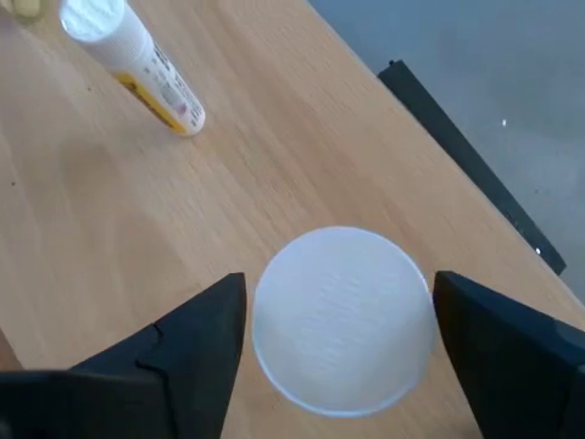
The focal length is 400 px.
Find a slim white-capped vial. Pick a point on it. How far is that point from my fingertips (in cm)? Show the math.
Where the fingertips would meet: at (345, 287), depth ≈ 10.9 cm
Slim white-capped vial: at (135, 60), depth ≈ 12.0 cm
Ahead = object depth - fingertip depth = 12.0 - 10.9 = 1.1 cm
Right of the fingertips ≈ -6.3 cm
Down from the fingertips ≈ -6.8 cm
Distance = sqrt(ahead^2 + right^2 + down^2) = sqrt(1.1^2 + (-6.3)^2 + (-6.8)^2) = 9.3 cm
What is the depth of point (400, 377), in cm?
9.3
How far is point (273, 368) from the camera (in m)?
0.095
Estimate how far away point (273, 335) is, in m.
0.097
